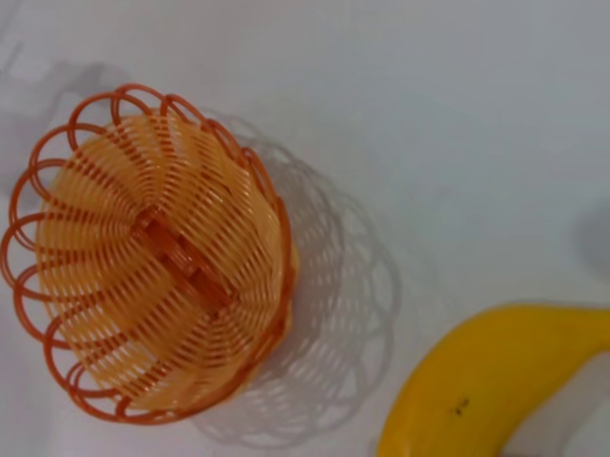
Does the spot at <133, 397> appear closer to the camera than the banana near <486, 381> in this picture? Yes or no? No.
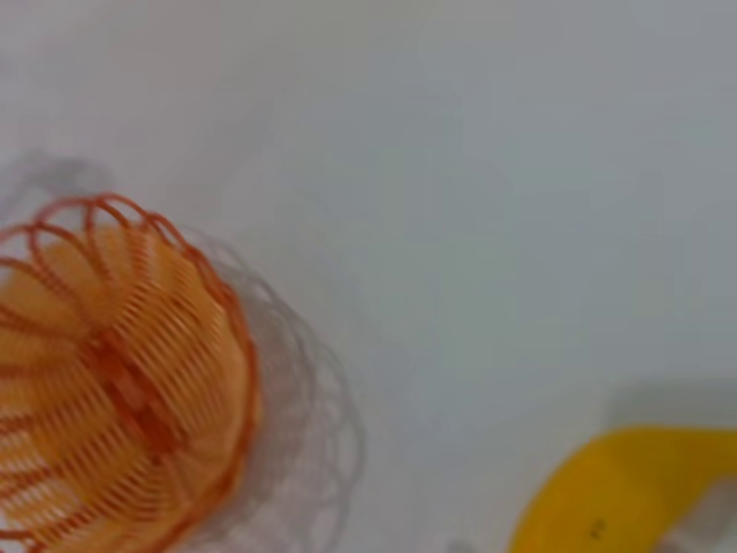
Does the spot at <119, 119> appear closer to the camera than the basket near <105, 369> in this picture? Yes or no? No.
